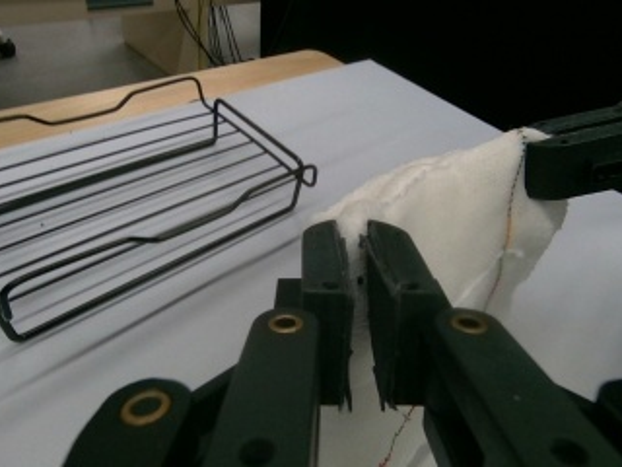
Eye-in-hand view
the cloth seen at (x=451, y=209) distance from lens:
0.14 m
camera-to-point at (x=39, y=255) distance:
0.26 m
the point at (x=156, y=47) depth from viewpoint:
1.75 m
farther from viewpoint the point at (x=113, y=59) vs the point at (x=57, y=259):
the point at (x=113, y=59)
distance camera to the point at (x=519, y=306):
0.30 m
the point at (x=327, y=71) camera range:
0.55 m
